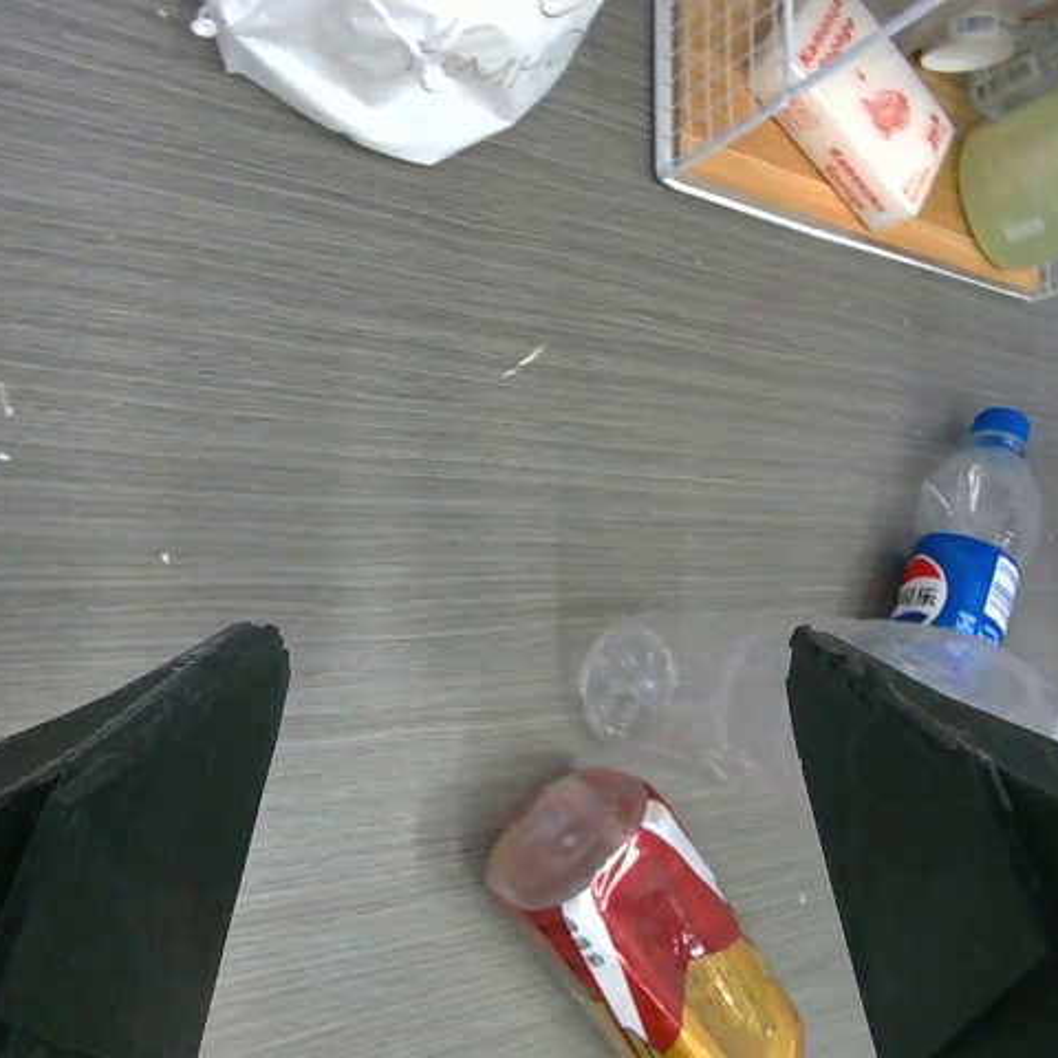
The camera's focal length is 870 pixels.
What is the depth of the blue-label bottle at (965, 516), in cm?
46.7
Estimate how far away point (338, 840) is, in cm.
30.8
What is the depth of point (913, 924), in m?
0.098
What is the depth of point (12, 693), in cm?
25.9
